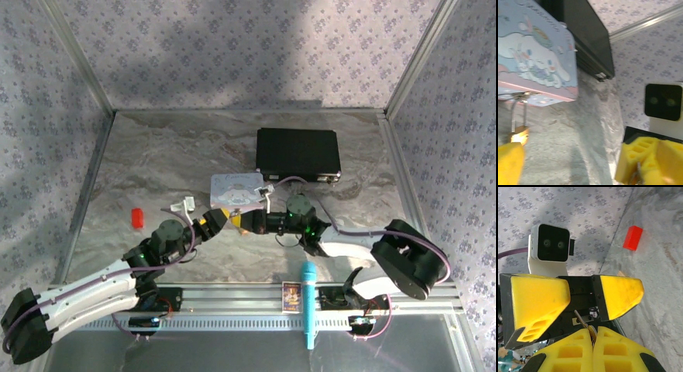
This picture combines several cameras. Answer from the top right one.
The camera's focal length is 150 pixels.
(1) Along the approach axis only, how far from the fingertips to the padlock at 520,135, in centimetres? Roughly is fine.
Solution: 9 cm
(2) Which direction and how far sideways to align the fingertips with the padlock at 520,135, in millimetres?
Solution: Left: 93 mm
